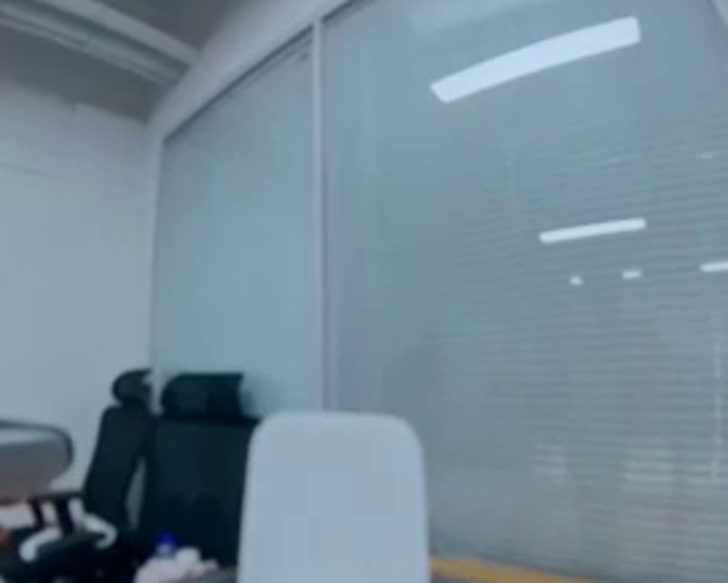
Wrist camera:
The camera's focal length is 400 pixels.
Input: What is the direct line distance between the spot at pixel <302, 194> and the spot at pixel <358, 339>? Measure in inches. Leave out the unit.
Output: 20.2
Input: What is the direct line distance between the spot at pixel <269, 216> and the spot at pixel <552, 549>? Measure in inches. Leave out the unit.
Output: 48.3
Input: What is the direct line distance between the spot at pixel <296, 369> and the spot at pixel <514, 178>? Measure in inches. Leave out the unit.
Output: 30.2
